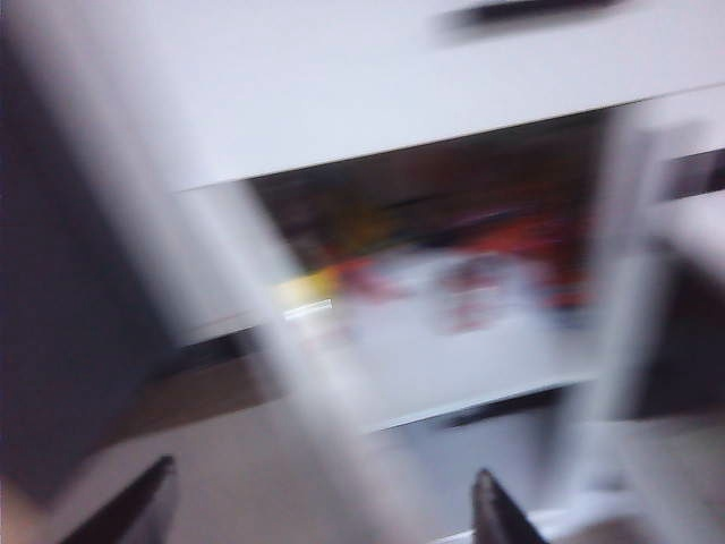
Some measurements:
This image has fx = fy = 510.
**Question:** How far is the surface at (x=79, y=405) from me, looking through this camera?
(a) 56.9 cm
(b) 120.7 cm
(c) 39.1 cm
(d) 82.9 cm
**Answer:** (b)

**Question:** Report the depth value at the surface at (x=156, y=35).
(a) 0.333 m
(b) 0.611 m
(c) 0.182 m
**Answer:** (a)

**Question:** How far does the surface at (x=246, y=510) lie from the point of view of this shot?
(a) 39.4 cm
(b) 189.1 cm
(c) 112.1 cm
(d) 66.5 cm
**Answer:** (c)

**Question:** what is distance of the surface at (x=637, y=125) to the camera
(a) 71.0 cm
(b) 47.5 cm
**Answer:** (b)

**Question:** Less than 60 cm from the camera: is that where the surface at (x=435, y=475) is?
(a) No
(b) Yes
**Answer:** (a)

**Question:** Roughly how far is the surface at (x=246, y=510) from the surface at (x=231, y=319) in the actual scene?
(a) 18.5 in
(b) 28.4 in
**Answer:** (a)

